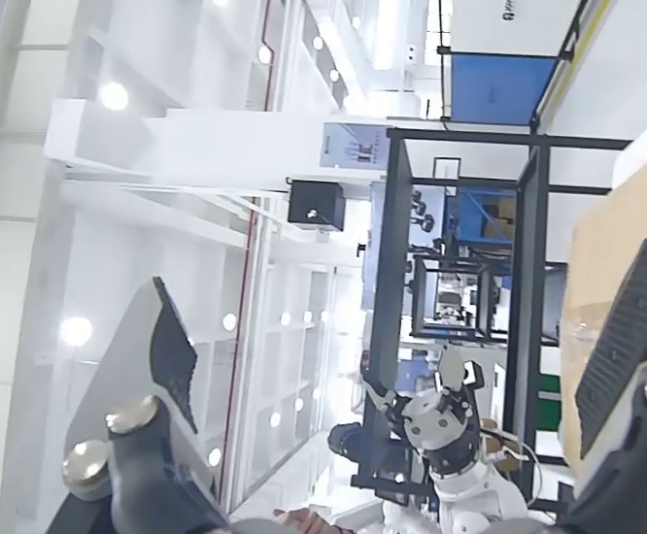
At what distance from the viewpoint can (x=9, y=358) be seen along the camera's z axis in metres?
3.538

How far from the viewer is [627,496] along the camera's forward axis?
0.197 feet

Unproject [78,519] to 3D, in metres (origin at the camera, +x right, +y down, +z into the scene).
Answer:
(-0.038, 0.039, 0.083)

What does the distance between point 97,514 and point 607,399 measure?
0.086 meters

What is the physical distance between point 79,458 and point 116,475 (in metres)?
0.011

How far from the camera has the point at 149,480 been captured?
78 millimetres

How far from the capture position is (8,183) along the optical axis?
11.957ft

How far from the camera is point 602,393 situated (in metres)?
0.081

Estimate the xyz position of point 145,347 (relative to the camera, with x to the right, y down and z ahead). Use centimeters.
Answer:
(-3.5, 1.6, 10.4)

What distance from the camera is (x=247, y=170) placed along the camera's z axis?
168.24 inches

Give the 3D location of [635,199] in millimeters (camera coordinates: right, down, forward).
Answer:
(222, -44, 299)

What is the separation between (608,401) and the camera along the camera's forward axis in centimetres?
7.8

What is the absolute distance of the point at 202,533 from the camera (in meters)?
0.071

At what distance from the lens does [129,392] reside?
96 mm
